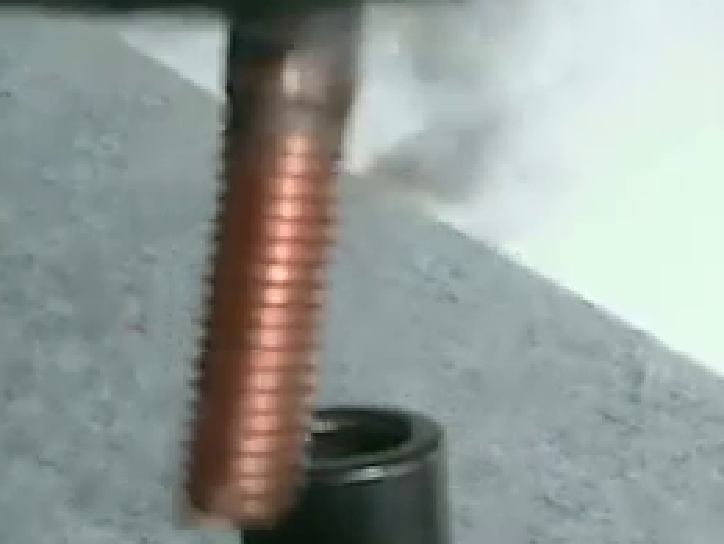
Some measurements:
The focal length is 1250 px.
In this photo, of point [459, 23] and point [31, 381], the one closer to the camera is point [31, 381].
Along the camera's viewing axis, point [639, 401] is 414 millimeters out.
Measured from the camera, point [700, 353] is 452 millimeters away.
